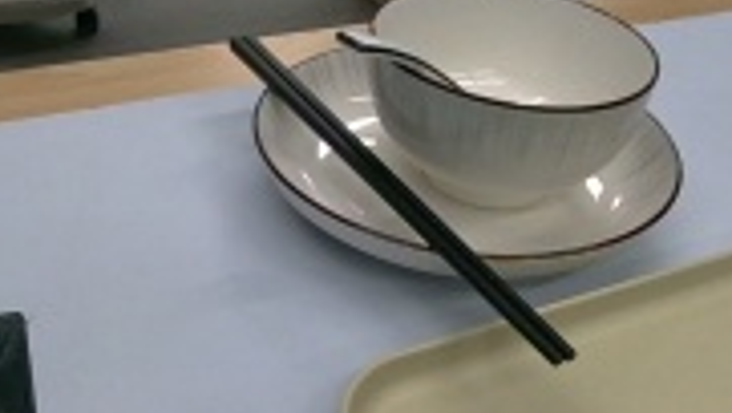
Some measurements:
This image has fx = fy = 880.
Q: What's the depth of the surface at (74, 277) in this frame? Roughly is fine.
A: 33 centimetres from the camera.
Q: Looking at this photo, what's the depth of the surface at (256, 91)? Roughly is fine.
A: Around 47 centimetres.
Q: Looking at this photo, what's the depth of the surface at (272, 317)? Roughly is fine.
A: Its depth is about 32 centimetres.
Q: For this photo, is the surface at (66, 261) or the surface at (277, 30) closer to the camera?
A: It looks like the surface at (66, 261) is nearer.
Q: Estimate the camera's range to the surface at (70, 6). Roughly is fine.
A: It's 182 centimetres away.
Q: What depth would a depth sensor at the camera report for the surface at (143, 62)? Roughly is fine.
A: The surface at (143, 62) sits about 53 centimetres away.
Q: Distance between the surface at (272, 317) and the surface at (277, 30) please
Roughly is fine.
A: It's about 170 centimetres.
